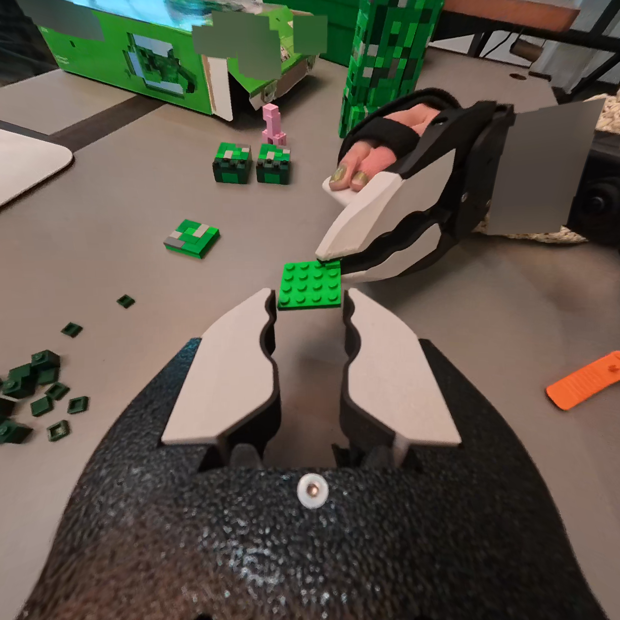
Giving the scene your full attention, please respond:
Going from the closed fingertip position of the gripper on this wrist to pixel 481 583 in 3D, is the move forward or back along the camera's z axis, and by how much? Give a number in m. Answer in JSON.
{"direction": "back", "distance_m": 0.104}

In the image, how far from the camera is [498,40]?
2.172 m

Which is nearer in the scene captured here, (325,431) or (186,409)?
(186,409)

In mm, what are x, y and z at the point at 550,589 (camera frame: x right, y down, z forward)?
(36, 42, 39)

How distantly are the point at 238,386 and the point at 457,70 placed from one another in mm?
770

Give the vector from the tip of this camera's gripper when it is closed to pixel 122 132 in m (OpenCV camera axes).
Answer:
(-0.223, -0.200, 0.163)

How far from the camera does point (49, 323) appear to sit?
0.564ft

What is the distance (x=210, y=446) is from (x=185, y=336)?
0.130 metres

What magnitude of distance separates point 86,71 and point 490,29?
0.800 meters

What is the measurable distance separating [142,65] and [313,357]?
431 millimetres

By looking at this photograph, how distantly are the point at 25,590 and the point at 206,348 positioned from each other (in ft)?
0.438

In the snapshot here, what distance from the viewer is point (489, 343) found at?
193mm

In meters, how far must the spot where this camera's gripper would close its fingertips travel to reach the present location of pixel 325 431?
0.081

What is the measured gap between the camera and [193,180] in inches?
10.65

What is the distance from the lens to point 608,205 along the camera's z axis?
13.1 centimetres

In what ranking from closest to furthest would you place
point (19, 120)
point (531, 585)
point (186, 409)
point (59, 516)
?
1. point (531, 585)
2. point (186, 409)
3. point (59, 516)
4. point (19, 120)

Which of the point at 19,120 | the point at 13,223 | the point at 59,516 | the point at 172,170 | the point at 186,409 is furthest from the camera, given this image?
the point at 19,120

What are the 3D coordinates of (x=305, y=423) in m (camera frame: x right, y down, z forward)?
(-0.003, 0.067, 0.153)

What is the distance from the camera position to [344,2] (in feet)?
1.416

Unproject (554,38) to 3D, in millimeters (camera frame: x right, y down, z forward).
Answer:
(1664, -1847, 1770)

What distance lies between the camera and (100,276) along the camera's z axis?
0.196 meters

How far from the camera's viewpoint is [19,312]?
17.5 centimetres

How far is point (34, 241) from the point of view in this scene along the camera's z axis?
0.683 feet

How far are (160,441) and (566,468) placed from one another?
0.213 metres

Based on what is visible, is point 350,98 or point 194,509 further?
point 350,98

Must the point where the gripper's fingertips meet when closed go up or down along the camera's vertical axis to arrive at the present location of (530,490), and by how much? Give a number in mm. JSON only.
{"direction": "down", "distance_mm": 46}

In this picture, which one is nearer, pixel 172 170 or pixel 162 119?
pixel 172 170
